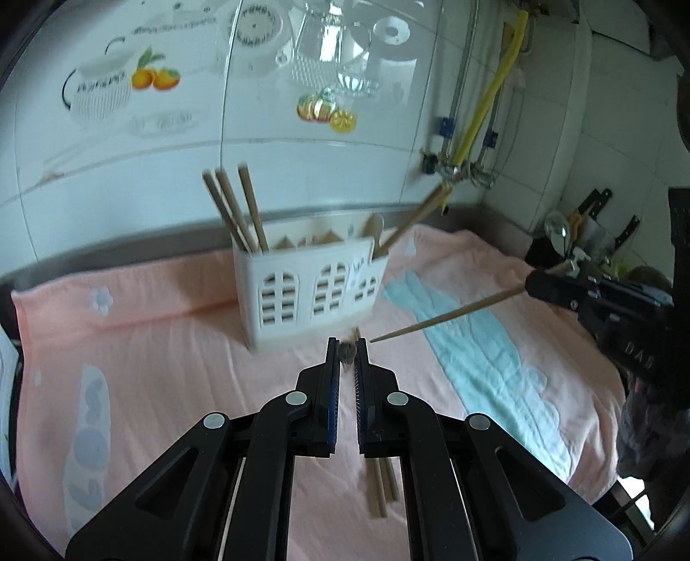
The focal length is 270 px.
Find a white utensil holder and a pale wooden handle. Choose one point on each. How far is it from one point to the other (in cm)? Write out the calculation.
White utensil holder: pixel (300, 291), depth ~ 28.3 cm
Pale wooden handle: pixel (207, 176), depth ~ 15.4 cm
Difference across the image ~ 9.5 cm
Depth difference = 28.3 - 15.4 = 12.9 cm
Straight-line distance = sqrt(difference across the image**2 + depth difference**2) = sqrt(9.5**2 + 12.9**2) = 16.0 cm
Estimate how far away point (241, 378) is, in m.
0.274
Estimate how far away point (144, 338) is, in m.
0.274
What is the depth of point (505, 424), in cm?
26.2
